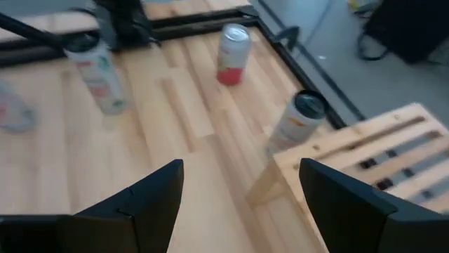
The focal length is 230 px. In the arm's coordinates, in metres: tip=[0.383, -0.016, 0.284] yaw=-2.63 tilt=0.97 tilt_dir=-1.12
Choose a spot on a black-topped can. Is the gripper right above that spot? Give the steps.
Black-topped can: pixel (86, 50)
Going straight down, the gripper lands at: (213, 248)
Error right in the picture ≈ -0.206 m
Error up in the picture ≈ 0.243 m
Picture right, in the arm's axes = (cos(yaw), sin(yaw)) = (cos(-2.63), sin(-2.63)) = (-0.872, -0.490)
Picture up, in the arm's axes = (-sin(yaw), cos(yaw)) = (0.490, -0.872)
Move = error right × picture right + error up × picture up = -0.206 × (-0.872, -0.490) + 0.243 × (0.490, -0.872) = (0.299, -0.111) m
Goal = tip + move = (0.383, -0.016) + (0.299, -0.111) = (0.682, -0.127) m
Distance to move = √(0.299² + (-0.111)²) = 0.319 m
Lined up (within 0.02 m)? 0.319 ≥ 0.02, so no
